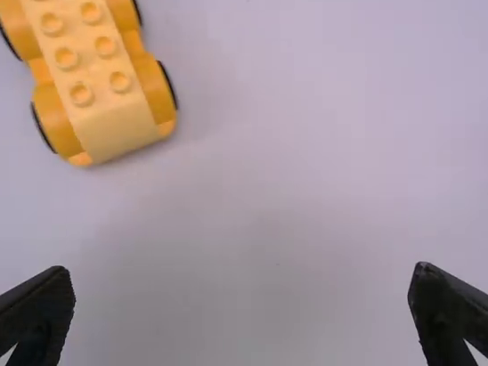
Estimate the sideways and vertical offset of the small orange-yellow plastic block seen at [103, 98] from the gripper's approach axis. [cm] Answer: 5.5 centimeters left, then 3.3 centimeters up
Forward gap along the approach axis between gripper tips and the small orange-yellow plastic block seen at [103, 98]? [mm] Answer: about 66 millimeters
